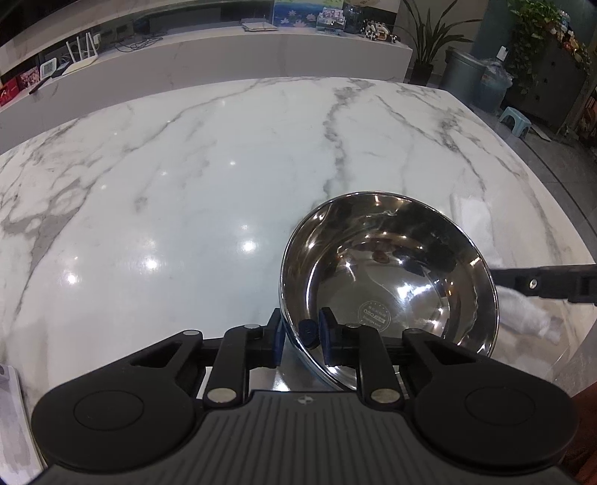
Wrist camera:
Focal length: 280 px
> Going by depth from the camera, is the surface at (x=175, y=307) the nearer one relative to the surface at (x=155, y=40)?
yes
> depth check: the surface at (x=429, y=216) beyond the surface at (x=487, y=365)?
yes
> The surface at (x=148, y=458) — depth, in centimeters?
3.4 cm
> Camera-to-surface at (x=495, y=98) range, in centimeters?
148.7 cm
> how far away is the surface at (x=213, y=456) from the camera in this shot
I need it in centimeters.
3.9 cm
